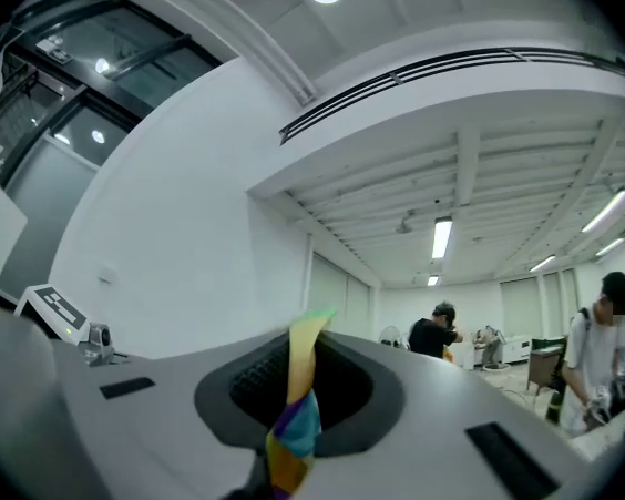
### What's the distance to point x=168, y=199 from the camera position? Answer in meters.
1.012m.

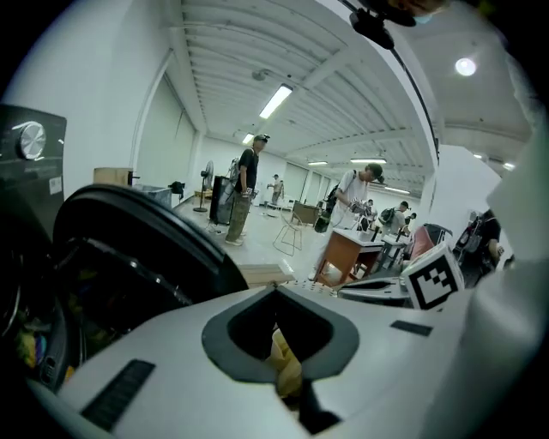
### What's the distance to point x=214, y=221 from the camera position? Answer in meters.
2.901m.

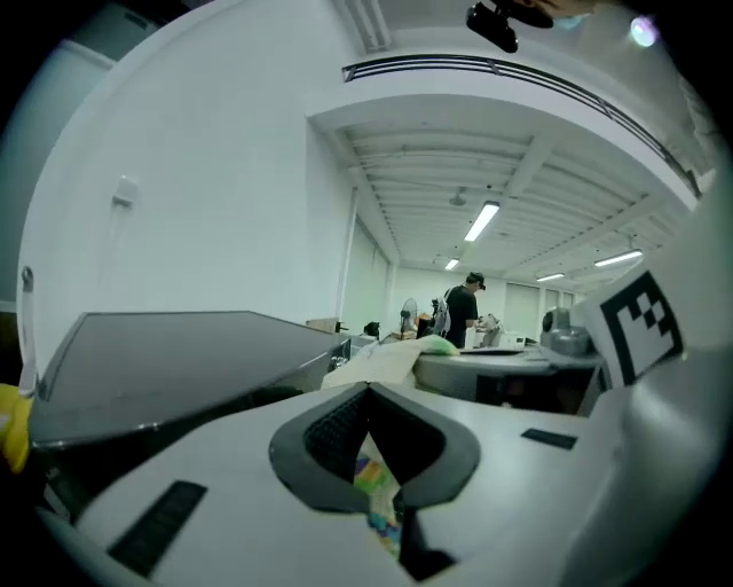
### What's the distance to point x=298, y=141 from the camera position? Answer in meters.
1.042m.

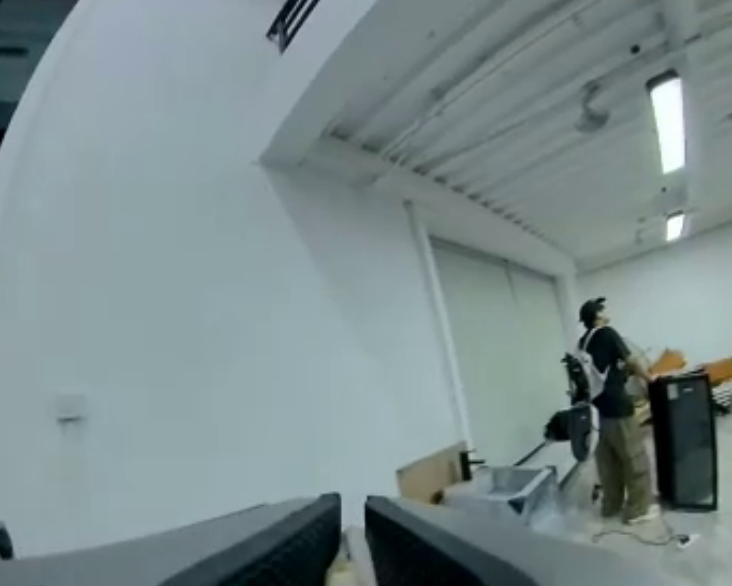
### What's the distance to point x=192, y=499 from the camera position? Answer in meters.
0.914m.

